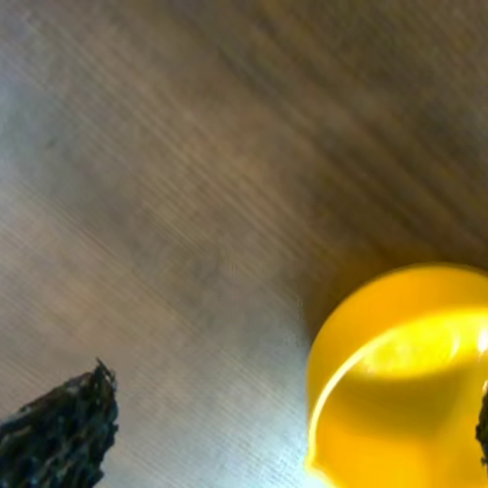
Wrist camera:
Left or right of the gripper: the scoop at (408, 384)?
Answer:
right
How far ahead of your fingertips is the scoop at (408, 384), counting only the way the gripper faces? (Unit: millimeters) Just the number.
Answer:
30
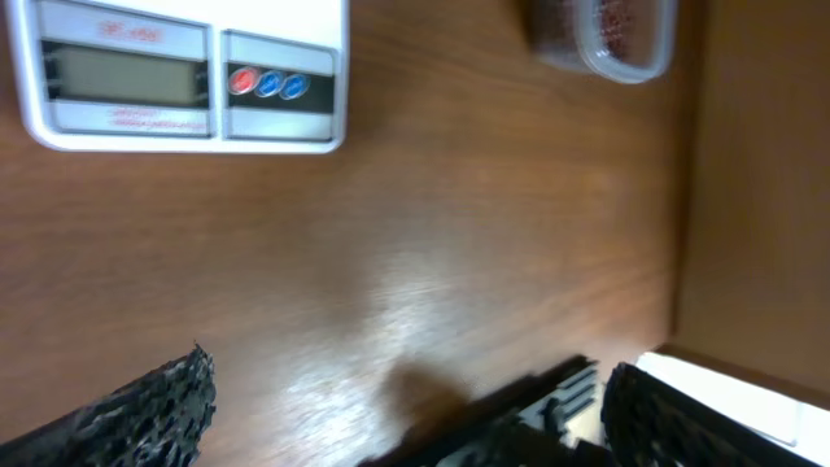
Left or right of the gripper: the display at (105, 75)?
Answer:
left
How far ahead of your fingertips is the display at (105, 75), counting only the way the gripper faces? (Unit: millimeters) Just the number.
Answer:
132
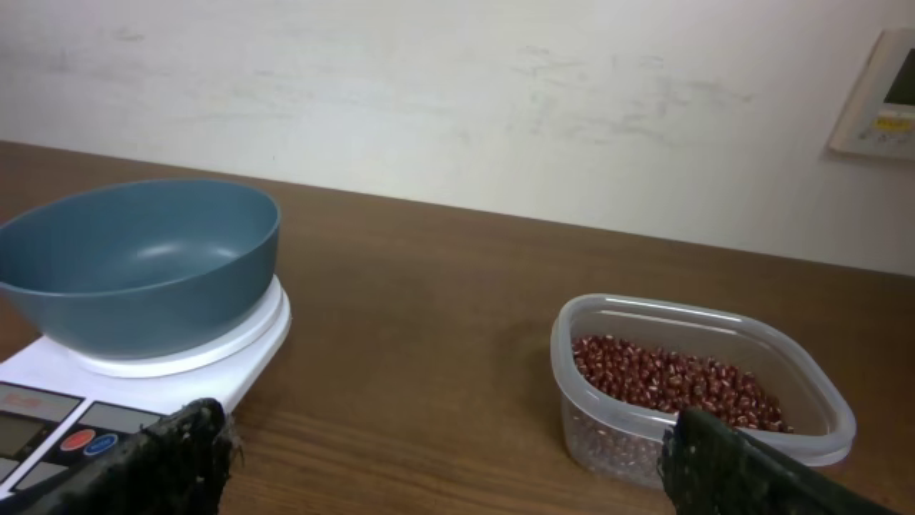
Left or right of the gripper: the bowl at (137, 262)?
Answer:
left
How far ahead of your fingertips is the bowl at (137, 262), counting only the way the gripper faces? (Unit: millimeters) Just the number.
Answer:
261
